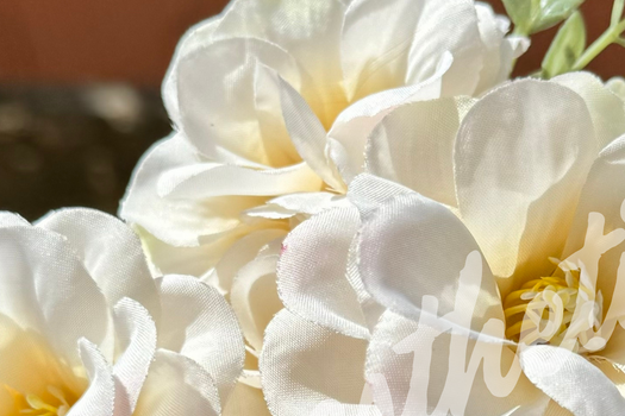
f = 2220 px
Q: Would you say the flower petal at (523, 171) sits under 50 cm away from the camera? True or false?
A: true
